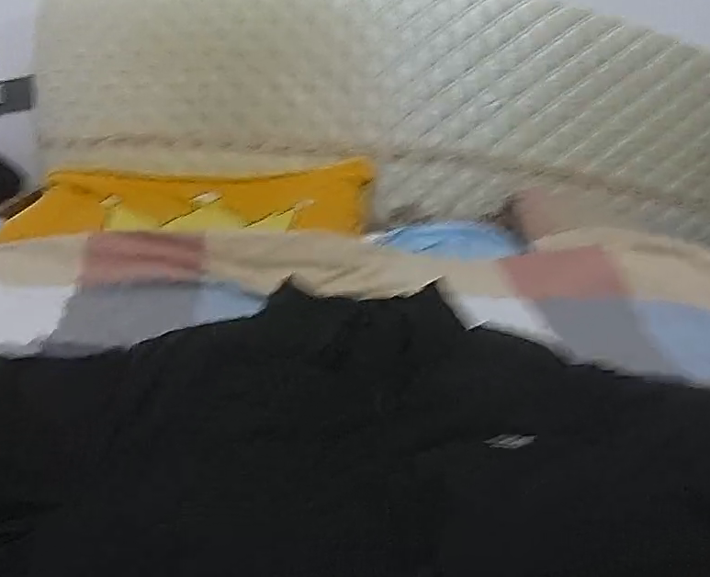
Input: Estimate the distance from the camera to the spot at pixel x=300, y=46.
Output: 101.0 cm, roughly.
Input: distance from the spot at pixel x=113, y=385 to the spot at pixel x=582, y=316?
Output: It comes to 61.3 cm.
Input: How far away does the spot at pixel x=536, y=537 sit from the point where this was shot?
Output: About 34.2 cm.
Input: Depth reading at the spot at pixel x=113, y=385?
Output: 45.2 cm.
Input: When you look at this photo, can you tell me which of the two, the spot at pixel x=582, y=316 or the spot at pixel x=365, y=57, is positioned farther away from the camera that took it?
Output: It's the spot at pixel x=365, y=57.
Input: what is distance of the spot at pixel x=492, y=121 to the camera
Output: About 105.5 cm from the camera.
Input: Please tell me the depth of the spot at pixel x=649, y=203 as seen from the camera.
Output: It's about 108.3 cm away.
